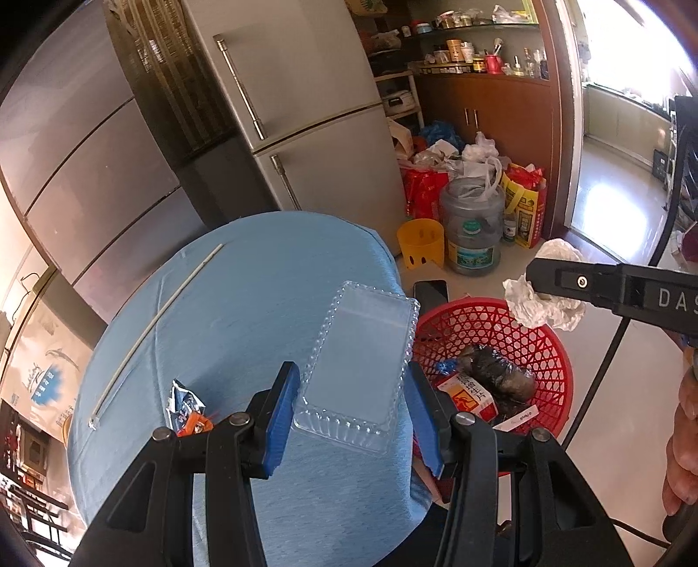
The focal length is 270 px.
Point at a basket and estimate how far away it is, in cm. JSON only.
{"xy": [420, 237], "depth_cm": 110.5}
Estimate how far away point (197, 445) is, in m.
0.067
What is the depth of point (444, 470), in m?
0.065
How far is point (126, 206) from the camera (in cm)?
57.1
